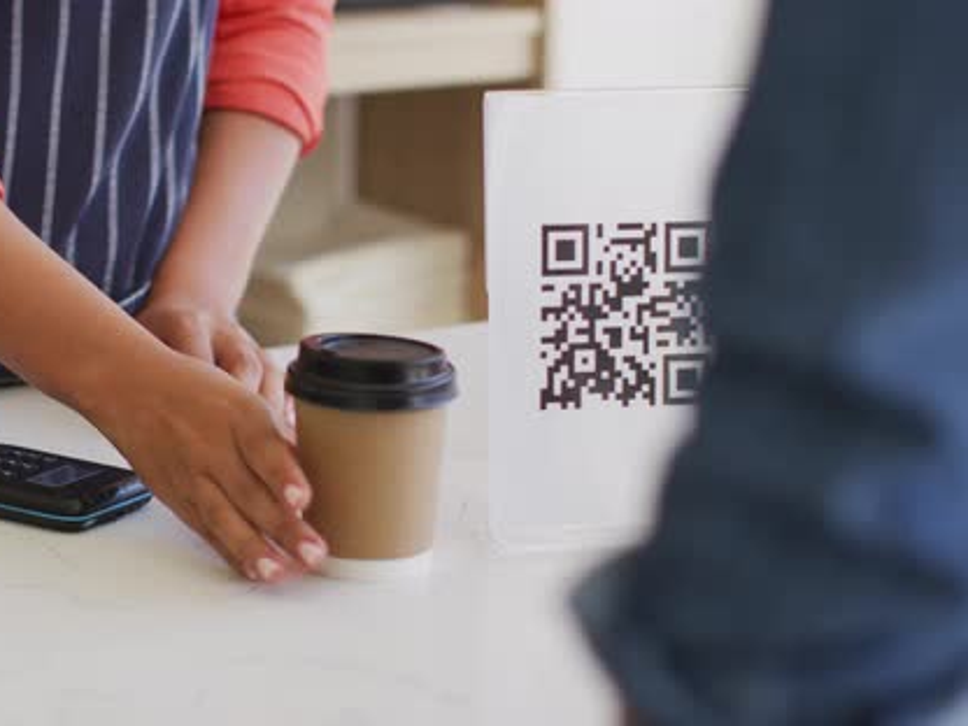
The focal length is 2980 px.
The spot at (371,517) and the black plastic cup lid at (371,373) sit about 0.3 ft from each other.
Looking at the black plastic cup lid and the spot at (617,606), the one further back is the black plastic cup lid.
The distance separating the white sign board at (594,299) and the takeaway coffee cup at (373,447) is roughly 0.6 ft.
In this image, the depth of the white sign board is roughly 5.5 ft.
